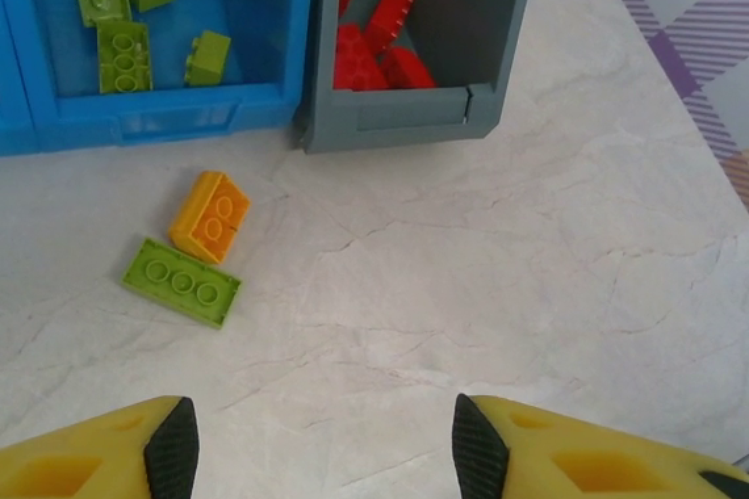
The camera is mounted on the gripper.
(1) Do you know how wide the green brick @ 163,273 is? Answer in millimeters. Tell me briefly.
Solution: Probably around 31 mm.
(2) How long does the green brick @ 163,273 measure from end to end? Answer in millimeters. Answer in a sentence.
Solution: That's around 62 mm.
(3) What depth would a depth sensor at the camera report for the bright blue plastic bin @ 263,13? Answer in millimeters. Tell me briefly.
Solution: 324 mm or so.
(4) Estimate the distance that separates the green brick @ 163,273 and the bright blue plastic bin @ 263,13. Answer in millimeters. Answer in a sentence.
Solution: They're about 173 mm apart.
